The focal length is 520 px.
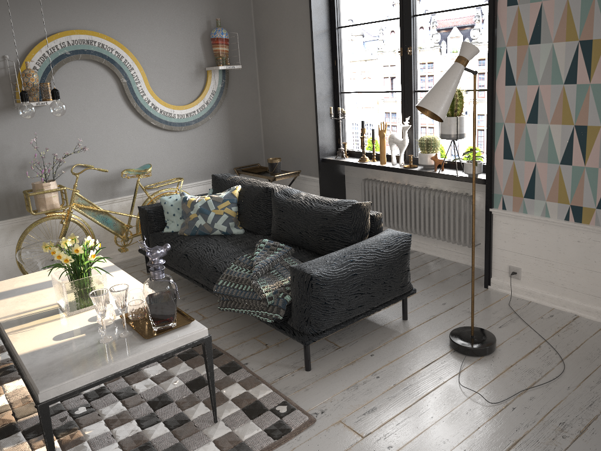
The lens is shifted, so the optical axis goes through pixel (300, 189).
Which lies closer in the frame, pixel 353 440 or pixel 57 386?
pixel 57 386

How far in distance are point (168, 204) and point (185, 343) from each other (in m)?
2.15

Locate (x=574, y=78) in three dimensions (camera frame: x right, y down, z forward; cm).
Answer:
(161, -66, 306)

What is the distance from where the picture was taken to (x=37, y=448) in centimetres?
235

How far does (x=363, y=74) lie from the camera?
4623cm

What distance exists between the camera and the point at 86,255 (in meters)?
2.59

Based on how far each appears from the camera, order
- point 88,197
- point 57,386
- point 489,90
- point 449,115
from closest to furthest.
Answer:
1. point 57,386
2. point 489,90
3. point 449,115
4. point 88,197

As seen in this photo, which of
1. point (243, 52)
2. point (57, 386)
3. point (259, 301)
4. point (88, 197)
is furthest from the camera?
point (243, 52)

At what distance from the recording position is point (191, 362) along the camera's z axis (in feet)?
9.84

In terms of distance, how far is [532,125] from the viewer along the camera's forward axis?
331 centimetres

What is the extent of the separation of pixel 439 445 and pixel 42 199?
3.41 meters

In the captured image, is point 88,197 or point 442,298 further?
point 88,197

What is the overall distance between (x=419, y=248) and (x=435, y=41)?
126ft

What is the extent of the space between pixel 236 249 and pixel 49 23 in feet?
8.02

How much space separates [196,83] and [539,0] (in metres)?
3.16

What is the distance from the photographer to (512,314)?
3.35 m

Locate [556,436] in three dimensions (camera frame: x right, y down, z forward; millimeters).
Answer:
(1107, 1065, 2249)

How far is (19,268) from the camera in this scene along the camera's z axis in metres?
4.13

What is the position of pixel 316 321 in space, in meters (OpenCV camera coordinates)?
(0.09, 0.71, 2.79)

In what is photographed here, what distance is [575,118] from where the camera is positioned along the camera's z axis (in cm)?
309

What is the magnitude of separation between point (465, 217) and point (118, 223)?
295cm

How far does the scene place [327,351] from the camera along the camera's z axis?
3.05m

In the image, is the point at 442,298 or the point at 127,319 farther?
the point at 442,298
